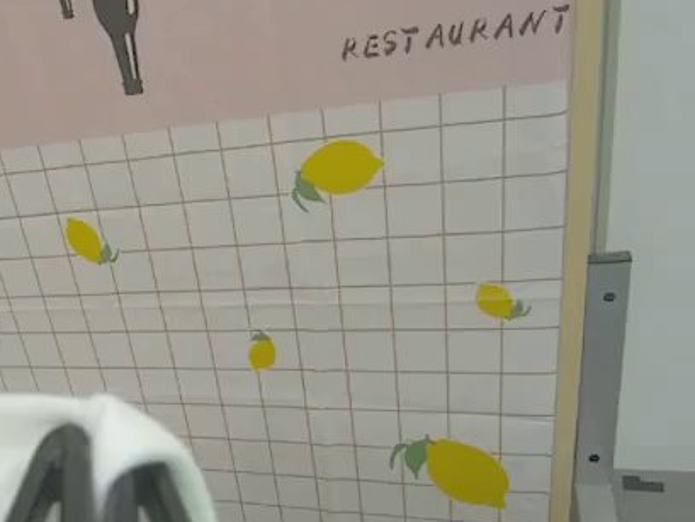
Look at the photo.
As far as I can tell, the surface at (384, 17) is 77.5 centimeters from the camera.
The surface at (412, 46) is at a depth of 78.3 centimeters.
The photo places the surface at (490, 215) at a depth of 83.7 centimeters.
